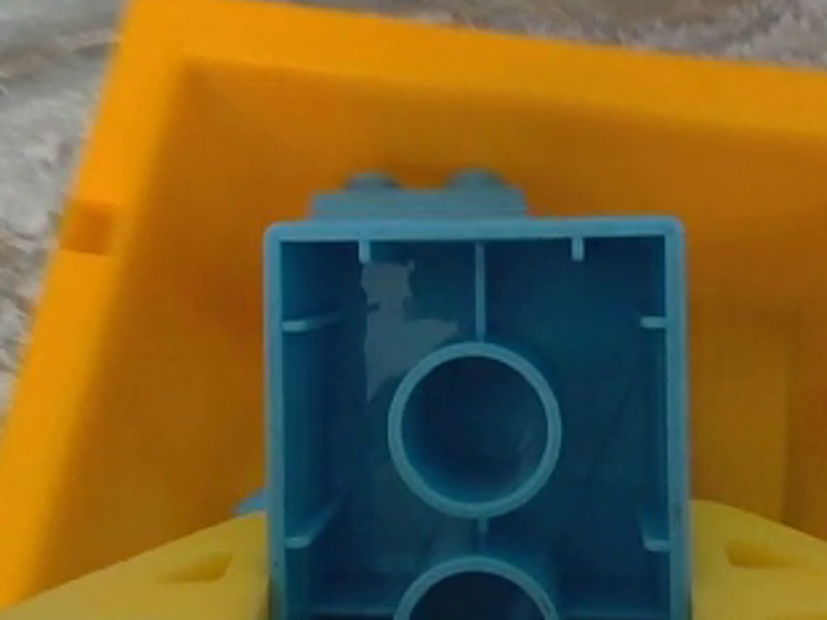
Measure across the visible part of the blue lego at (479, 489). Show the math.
Real size ≈ 3.0 cm
Edges: (269, 489), (687, 489)
Apparent size = 687 − 269 = 418 px
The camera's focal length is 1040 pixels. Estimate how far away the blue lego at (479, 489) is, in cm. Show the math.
Distance = focal length × real size / apparent size = 1040 × 3.0 / 418 = 7.5 cm
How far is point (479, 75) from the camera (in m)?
0.137
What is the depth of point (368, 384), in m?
0.084
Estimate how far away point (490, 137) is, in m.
0.144
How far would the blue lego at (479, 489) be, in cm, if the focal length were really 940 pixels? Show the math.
Distance = focal length × real size / apparent size = 940 × 3.0 / 418 = 6.7 cm
